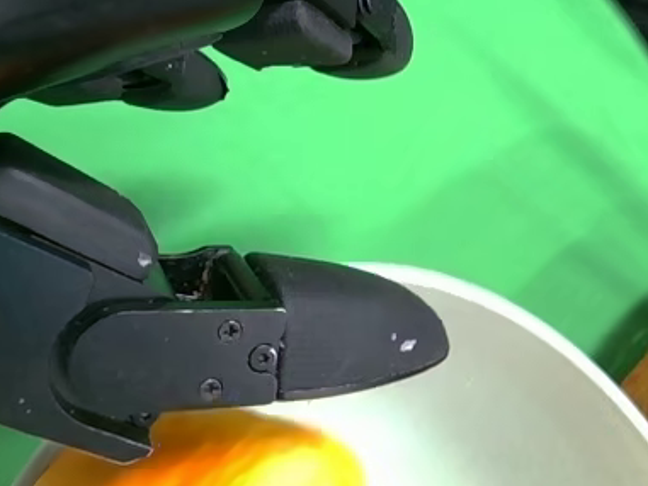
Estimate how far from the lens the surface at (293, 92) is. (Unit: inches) Roughly 12.0 in.
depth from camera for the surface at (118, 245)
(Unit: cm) Roughly 10.6 cm.
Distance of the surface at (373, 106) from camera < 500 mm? Yep.
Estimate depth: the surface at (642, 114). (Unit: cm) Roughly 43.0 cm.
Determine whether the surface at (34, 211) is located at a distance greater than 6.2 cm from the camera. Yep.
